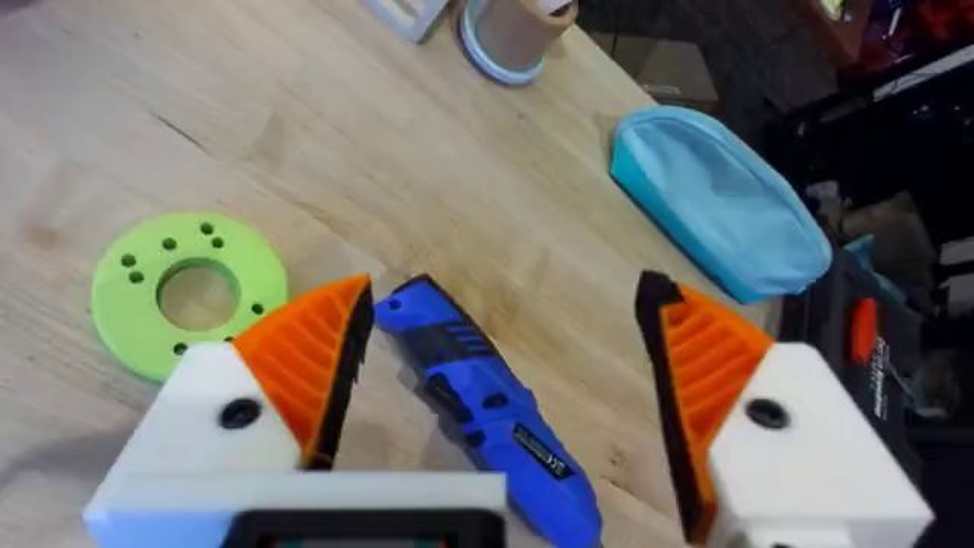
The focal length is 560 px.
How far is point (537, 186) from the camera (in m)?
0.45
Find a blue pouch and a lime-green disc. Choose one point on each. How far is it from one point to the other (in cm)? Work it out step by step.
Blue pouch: at (702, 183), depth ≈ 47.5 cm
Lime-green disc: at (180, 241), depth ≈ 27.7 cm
Offset in the image plane ≈ 33.9 cm
Depth offset = 47.5 - 27.7 = 19.8 cm
Straight-line distance = √(offset in the image plane² + depth offset²) = √(33.9² + 19.8²) = 39.3 cm
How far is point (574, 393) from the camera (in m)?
0.41
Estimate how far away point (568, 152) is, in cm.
47.3
